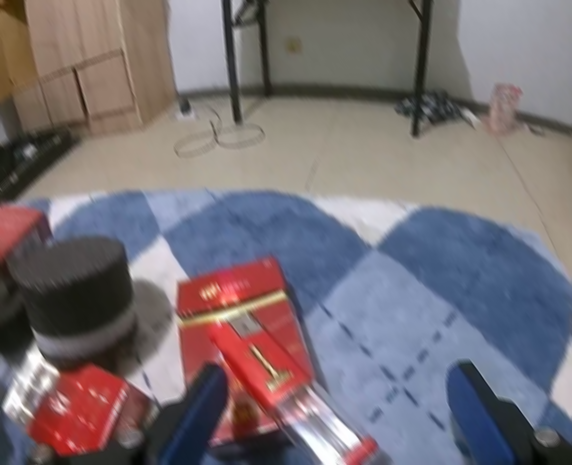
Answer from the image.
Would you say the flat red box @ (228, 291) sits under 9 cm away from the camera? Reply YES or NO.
NO

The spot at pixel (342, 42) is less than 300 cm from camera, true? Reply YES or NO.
YES

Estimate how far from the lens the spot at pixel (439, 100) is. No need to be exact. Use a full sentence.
Looking through the camera, the spot at pixel (439, 100) is about 175 cm away.

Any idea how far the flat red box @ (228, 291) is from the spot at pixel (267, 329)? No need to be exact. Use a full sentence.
The distance of the flat red box @ (228, 291) from the spot at pixel (267, 329) is about 3 cm.

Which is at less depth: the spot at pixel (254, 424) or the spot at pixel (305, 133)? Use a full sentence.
Depth-wise, of the spot at pixel (254, 424) and the spot at pixel (305, 133), the nearer is the spot at pixel (254, 424).

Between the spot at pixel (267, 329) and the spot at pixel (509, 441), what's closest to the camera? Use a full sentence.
Of the two, the spot at pixel (267, 329) and the spot at pixel (509, 441), the one nearest the camera is the spot at pixel (509, 441).

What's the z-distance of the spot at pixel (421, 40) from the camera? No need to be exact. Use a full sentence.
The range from the camera to the spot at pixel (421, 40) is 132 cm.

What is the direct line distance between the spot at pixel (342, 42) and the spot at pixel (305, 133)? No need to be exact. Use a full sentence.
The spot at pixel (305, 133) lies at a distance from the spot at pixel (342, 42) of about 65 cm.

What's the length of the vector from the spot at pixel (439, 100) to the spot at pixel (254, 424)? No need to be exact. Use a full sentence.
The vector from the spot at pixel (439, 100) to the spot at pixel (254, 424) has a length of 201 cm.

